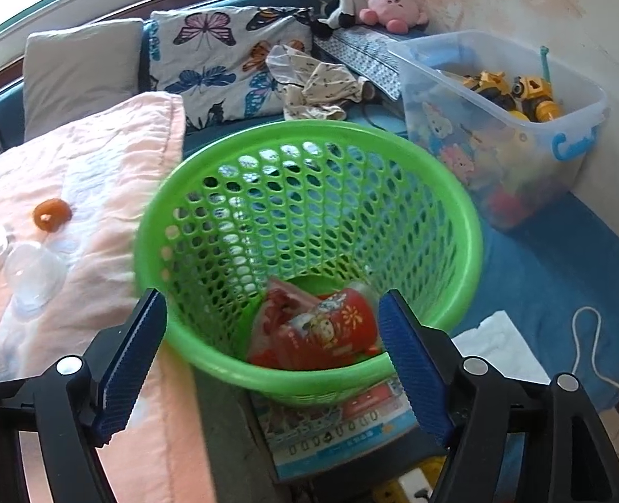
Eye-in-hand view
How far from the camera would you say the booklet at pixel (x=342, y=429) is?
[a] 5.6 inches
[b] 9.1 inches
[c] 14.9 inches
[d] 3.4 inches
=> [c] 14.9 inches
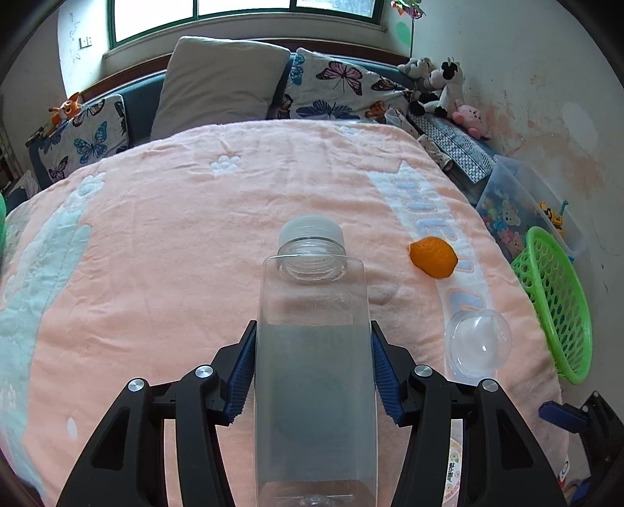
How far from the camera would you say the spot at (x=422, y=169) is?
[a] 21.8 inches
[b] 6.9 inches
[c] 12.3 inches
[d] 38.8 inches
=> [c] 12.3 inches
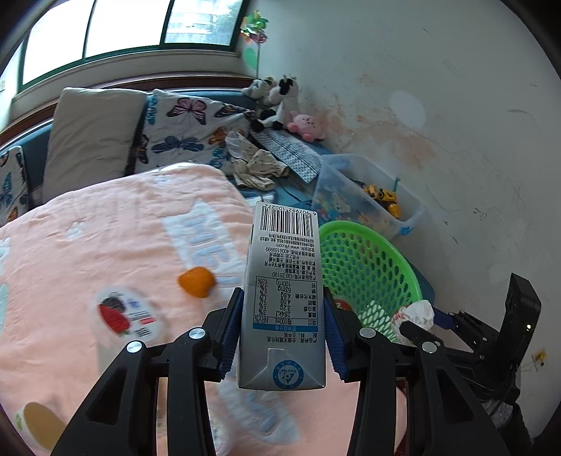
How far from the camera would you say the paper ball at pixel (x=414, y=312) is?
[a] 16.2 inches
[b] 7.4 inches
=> [b] 7.4 inches
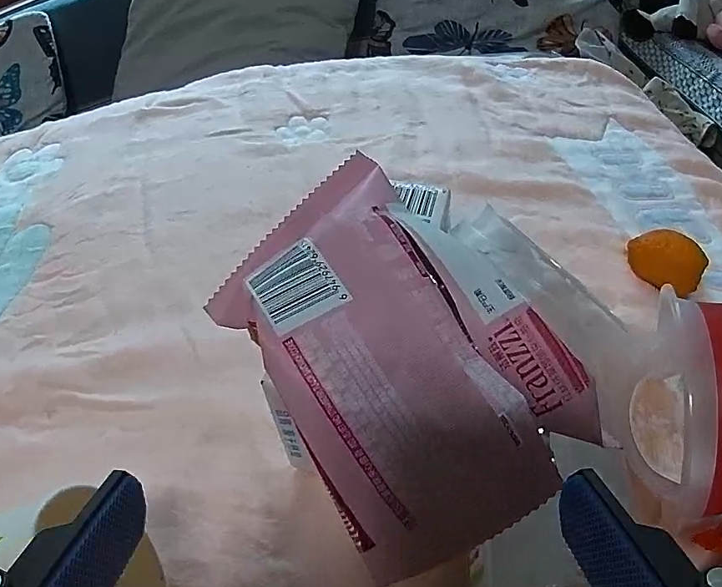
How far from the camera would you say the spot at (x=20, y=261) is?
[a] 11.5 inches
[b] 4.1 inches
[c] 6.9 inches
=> [a] 11.5 inches
